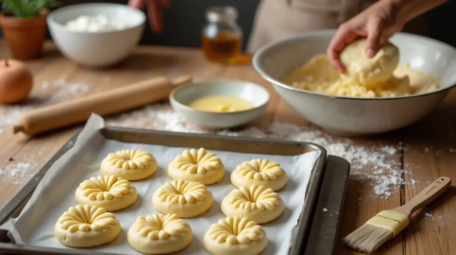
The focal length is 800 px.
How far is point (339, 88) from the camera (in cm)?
117.8
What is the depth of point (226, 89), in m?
1.300
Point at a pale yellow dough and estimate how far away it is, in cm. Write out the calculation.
Location: (363, 75)
Edges: (286, 74), (438, 76)
Apparent size = sqrt((438 - 286)**2 + (76 - 74)**2) = 152 px
Physical size ~ 22.4 cm
Distance from the camera = focal length * physical size / apparent size = 800 * 22.4 / 152 = 117.9 cm
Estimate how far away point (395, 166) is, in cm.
111.1
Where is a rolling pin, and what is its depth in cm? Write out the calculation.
Location: (97, 105)
Edges: (12, 128), (190, 80)
Apparent size = sqrt((190 - 12)**2 + (128 - 80)**2) = 184 px
Physical size ~ 28.7 cm
Distance from the camera = focal length * physical size / apparent size = 800 * 28.7 / 184 = 124.8 cm
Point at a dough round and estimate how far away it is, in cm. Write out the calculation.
Location: (87, 227)
Edges: (54, 228), (120, 225)
Apparent size = sqrt((120 - 54)**2 + (228 - 225)**2) = 66 px
Physical size ~ 7.8 cm
Distance from the camera = focal length * physical size / apparent size = 800 * 7.8 / 66 = 94.5 cm
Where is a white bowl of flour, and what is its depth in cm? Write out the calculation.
Location: (96, 32)
Edges: (50, 32), (143, 31)
Apparent size = sqrt((143 - 50)**2 + (32 - 31)**2) = 93 px
Physical size ~ 16.6 cm
Distance from the camera = focal length * physical size / apparent size = 800 * 16.6 / 93 = 142.8 cm
